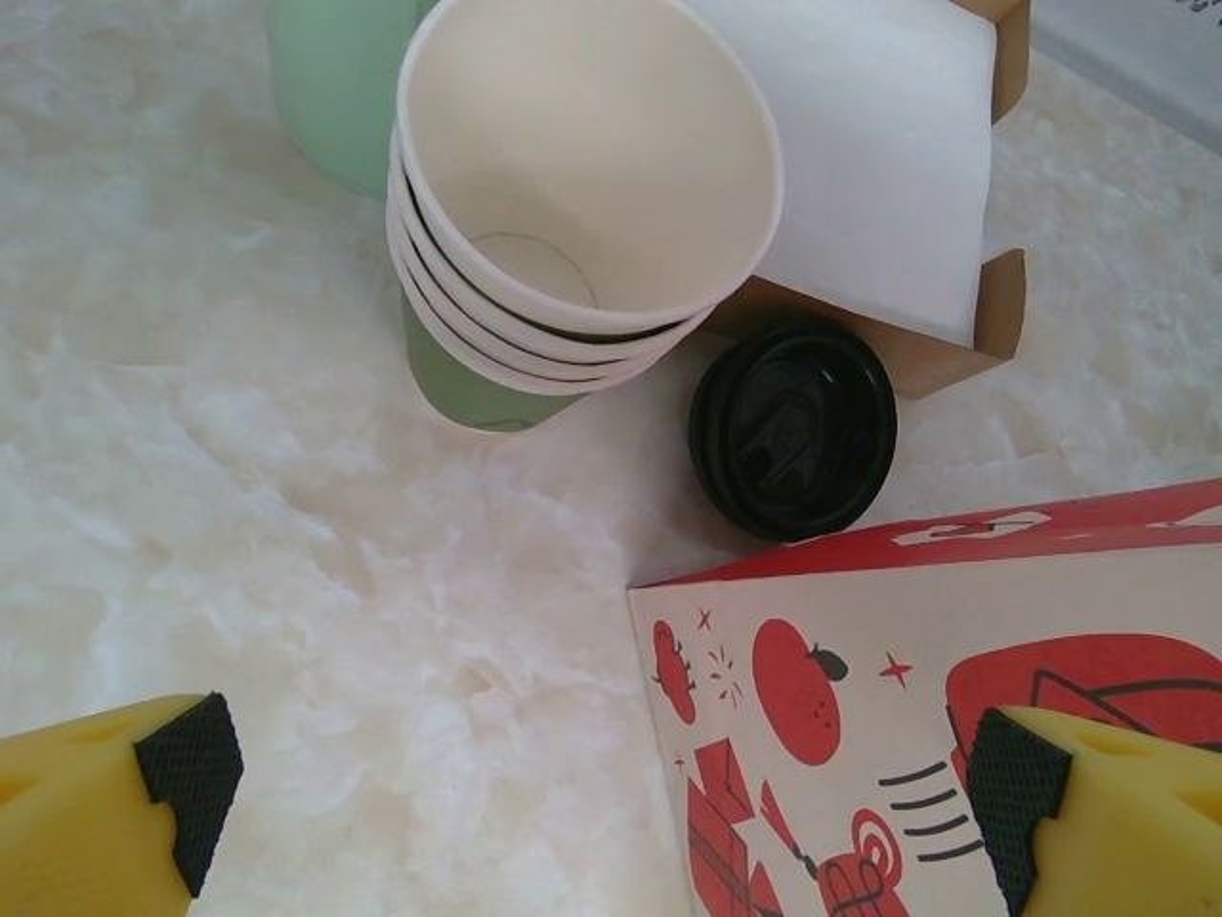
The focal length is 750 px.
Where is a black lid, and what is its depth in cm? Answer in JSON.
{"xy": [791, 428], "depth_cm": 32.0}
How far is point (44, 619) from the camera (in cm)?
24.6
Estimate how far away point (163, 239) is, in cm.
28.1
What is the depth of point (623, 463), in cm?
31.9
